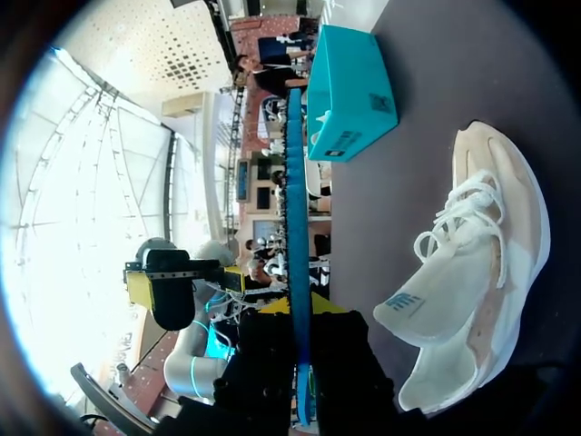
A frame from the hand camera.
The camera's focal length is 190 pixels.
The depth of the point at (x=208, y=201) is 7.2 m.
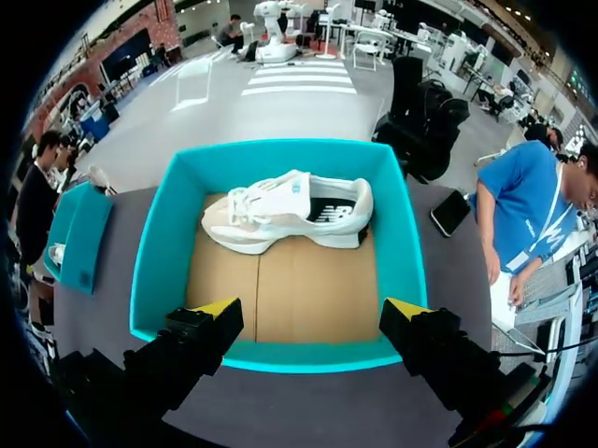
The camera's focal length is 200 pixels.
The depth of the point at (x=462, y=199) is 0.4 m.
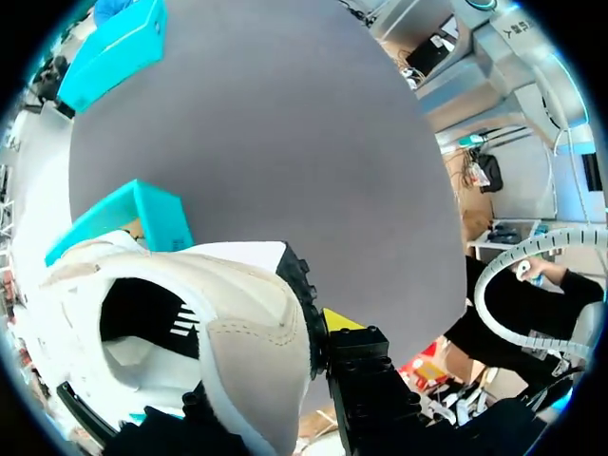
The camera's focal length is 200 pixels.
The depth of the point at (x=379, y=204) is 0.4 m.
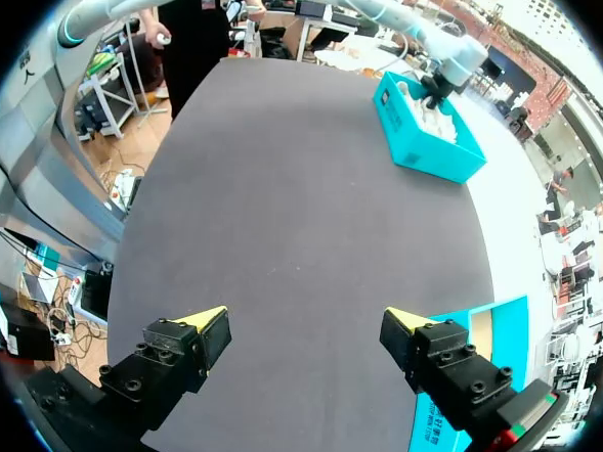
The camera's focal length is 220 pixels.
The depth of the table at (x=292, y=186) is 0.5 m.
